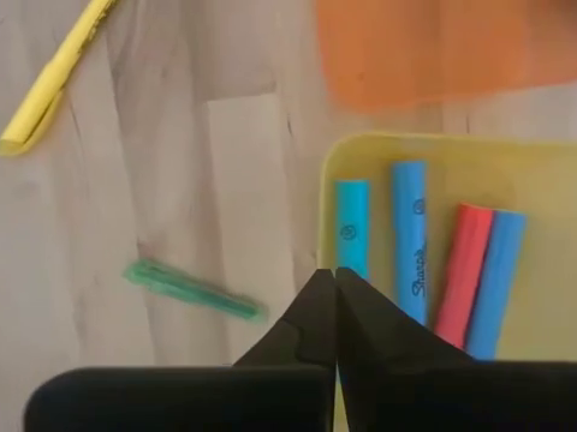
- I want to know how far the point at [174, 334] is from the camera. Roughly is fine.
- The depth is 0.24 m.
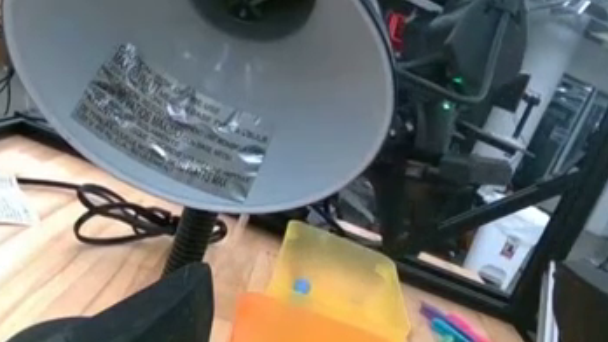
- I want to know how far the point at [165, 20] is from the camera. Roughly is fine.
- The depth is 0.25 m.
